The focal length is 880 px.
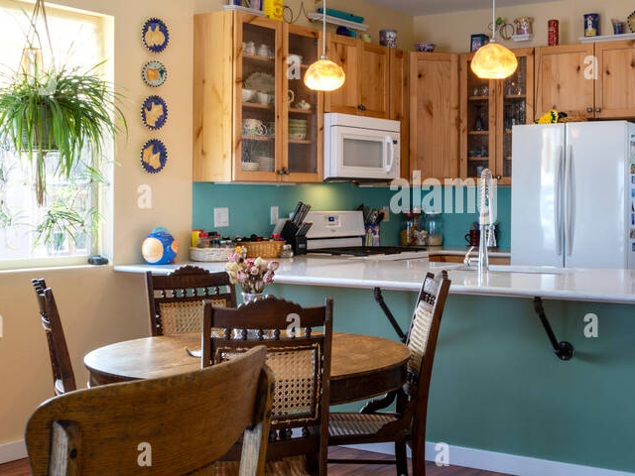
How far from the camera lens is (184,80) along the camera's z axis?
515 centimetres

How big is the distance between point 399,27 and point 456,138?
1.08 m

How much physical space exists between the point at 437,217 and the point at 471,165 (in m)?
0.58

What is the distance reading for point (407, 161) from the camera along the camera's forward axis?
6397mm

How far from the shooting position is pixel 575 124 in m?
5.35

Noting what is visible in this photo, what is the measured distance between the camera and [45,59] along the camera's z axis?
4591 millimetres

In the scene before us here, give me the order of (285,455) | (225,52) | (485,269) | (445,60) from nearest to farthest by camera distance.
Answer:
(285,455), (485,269), (225,52), (445,60)

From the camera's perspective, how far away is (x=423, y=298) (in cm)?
323

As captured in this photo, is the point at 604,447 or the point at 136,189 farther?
the point at 136,189

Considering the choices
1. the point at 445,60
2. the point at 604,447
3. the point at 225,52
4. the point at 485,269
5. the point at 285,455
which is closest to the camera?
the point at 285,455

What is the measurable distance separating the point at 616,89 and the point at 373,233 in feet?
6.71

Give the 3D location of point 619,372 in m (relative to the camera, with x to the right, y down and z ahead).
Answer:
(1.27, 0.57, 3.57)

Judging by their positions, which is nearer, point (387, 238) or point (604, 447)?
point (604, 447)

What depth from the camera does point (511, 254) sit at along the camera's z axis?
5.81 m

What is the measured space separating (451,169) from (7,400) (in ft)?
10.9

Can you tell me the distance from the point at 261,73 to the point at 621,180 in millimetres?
2244

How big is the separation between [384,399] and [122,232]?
6.17 feet

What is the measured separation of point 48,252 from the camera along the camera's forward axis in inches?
183

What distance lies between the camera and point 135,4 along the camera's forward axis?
4.89 m

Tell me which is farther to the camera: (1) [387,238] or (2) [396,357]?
(1) [387,238]

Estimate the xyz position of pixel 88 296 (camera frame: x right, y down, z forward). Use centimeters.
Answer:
(-114, 30, 468)

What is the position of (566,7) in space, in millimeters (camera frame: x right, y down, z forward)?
(1764, -1645, 6095)

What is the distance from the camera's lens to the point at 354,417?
3.09 meters
